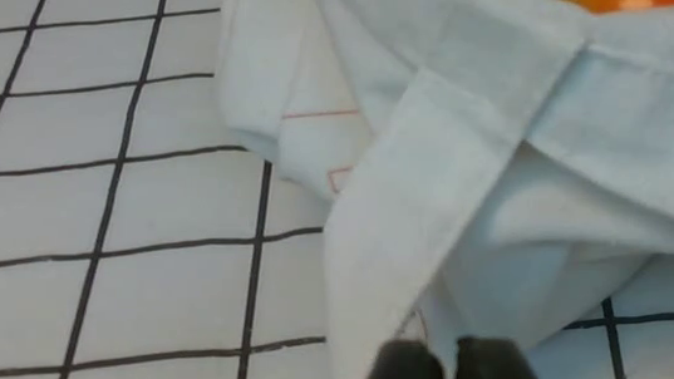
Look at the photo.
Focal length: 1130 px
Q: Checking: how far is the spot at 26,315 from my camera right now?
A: 0.316 metres
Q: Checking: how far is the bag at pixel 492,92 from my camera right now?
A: 0.198 metres
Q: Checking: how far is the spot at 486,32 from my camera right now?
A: 0.190 metres
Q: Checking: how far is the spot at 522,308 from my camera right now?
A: 0.239 metres
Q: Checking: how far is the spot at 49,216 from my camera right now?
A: 0.343 metres
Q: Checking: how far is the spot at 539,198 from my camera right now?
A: 0.209 metres
